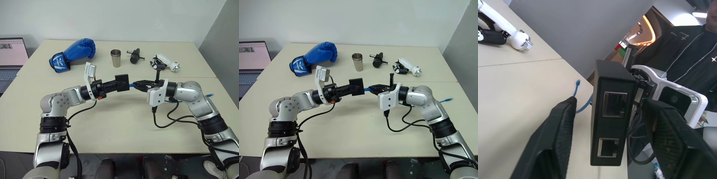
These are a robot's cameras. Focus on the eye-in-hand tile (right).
How much more remote from the camera is the black jacket at pixel (685, 48) than the box at pixel (612, 112)? I need it in millimeters. No need to be exact.
760 mm.
What's the as-the-crow-flies distance from the black jacket at pixel (685, 48) to point (483, 55)? I need it in millimeters. No need to be exact.
952 mm.
how far away is the box at pixel (612, 112) from point (694, 73)
I need it in millimeters. No need to be exact.
895 mm.
Determine whether point (676, 127) is positioned at a distance of less than 150 mm from the camera. (Y/N)
Y.
How far off is point (676, 127) from point (490, 156)? I need it in millimeters. No need to be exact.
212 mm.
Which of these two is further from the camera: point (694, 73), point (483, 55)?
Point (694, 73).
I'm trying to tell which is farther from the camera, point (686, 53) or point (679, 127).
Point (686, 53).
Point (679, 127) and point (504, 52): distance? I need it in millimeters. No need to be exact.
421 mm.
